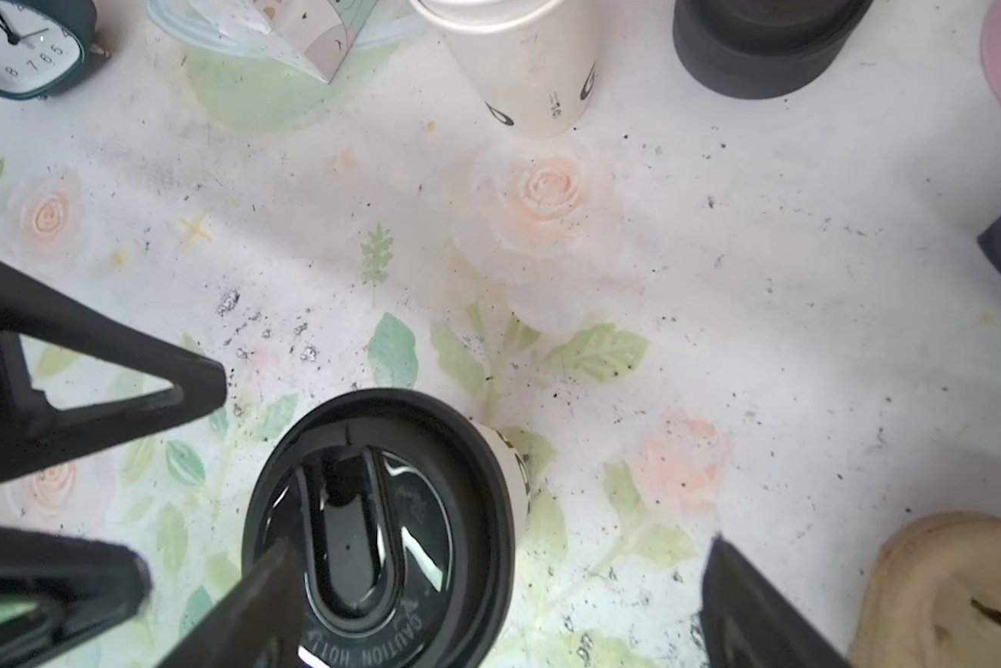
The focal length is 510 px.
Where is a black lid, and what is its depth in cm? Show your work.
Location: (381, 484)
Edges: (243, 548), (513, 548)
Span in pixels = 513 - 243 = 270 px
Actual span ≈ 8.8 cm
Distance from the camera = focal length · actual span / span in pixels = 510 · 8.8 / 270 = 16.6 cm
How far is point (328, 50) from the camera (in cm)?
32.9
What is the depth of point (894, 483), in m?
0.226
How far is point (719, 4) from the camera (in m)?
0.241
